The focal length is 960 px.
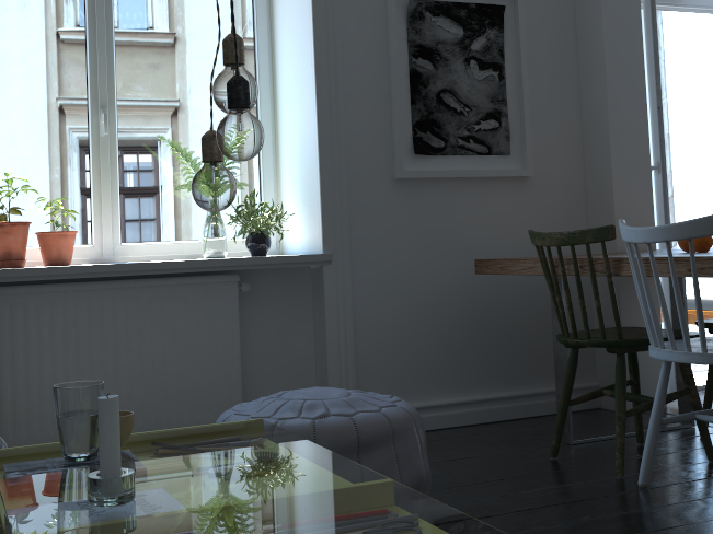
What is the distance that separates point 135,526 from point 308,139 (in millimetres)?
5448

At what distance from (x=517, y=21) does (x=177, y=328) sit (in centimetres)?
205

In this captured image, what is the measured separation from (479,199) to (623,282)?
749mm

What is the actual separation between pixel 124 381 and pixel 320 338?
0.81 metres

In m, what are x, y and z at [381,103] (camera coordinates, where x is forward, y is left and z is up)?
(4.09, -0.11, 0.70)

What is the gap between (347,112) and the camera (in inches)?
158

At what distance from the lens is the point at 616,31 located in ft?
14.2

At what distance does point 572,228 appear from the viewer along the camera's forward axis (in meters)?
4.48

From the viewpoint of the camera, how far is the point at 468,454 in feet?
12.0

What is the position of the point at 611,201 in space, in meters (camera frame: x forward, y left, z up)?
(4.34, -1.15, 0.30)

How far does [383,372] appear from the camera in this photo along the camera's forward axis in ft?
13.4

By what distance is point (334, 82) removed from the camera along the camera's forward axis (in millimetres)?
3976

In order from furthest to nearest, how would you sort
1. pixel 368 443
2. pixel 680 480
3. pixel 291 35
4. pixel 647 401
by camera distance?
1. pixel 291 35
2. pixel 647 401
3. pixel 680 480
4. pixel 368 443

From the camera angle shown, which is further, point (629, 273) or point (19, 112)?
point (19, 112)

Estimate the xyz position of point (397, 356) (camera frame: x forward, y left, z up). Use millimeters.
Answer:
(4113, -171, -373)

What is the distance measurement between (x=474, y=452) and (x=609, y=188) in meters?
1.42

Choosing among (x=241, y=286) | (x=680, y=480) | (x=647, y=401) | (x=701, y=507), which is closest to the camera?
(x=701, y=507)

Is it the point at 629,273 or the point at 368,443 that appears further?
the point at 629,273

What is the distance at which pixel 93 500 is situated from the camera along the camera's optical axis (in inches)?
60.8

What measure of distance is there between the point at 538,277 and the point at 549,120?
0.72 metres

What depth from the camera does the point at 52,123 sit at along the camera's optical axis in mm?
4007

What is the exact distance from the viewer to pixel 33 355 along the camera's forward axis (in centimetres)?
354
